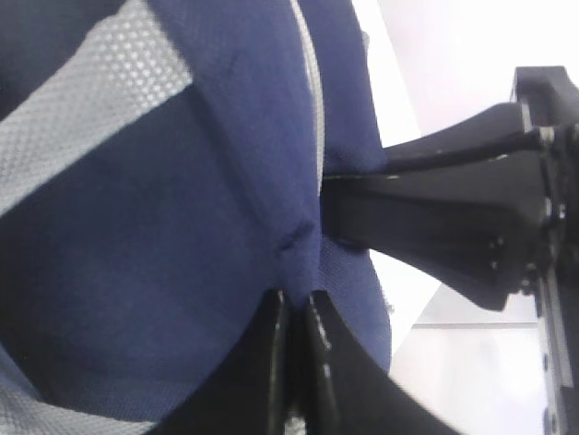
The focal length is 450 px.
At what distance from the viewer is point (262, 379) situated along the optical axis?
0.253 ft

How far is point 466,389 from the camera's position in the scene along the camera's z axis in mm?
743

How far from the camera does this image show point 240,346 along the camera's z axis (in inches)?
3.48

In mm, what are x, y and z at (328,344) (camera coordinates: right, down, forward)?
(8, 25, 89)

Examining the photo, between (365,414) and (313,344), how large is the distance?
2.5 cm

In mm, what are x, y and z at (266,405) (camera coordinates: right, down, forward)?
(-3, 28, 69)

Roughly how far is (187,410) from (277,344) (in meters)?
0.025

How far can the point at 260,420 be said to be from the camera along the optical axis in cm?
6.5

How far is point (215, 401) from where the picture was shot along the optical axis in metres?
0.071

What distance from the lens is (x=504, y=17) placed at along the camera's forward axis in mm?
519

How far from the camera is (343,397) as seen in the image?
72mm

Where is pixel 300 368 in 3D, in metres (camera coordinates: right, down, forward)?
(0.002, 0.034, 0.104)

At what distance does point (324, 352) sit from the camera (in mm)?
86

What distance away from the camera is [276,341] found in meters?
0.090

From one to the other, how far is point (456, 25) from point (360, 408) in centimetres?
57.1
